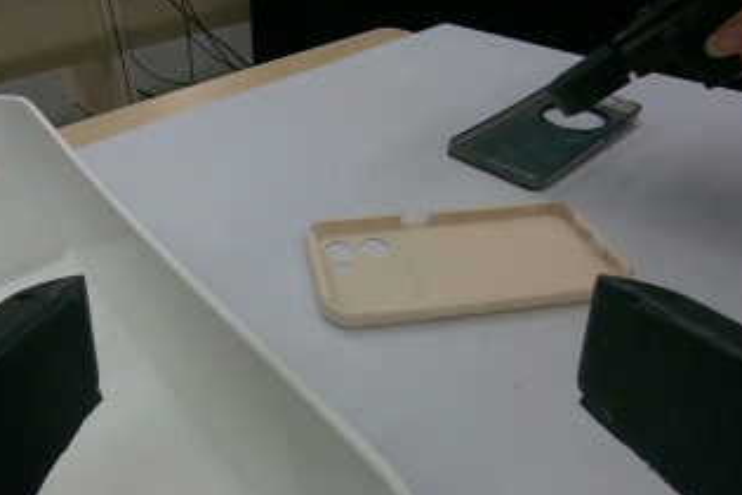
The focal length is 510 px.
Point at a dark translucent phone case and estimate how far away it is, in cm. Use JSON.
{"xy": [535, 144], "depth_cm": 39.0}
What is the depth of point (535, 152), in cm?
38.1
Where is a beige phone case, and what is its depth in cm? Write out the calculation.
Location: (467, 265)
Edge pixels: (311, 276), (616, 252)
Span in the image = √((616 - 311)² + (276 - 252)²) = 306 px
True span ≈ 17.6 cm
Distance = focal length · true span / span in the image = 510 · 17.6 / 306 = 29.3 cm
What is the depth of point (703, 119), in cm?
43.7
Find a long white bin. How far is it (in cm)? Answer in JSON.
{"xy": [151, 258], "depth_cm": 16.4}
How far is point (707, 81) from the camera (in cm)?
27.6
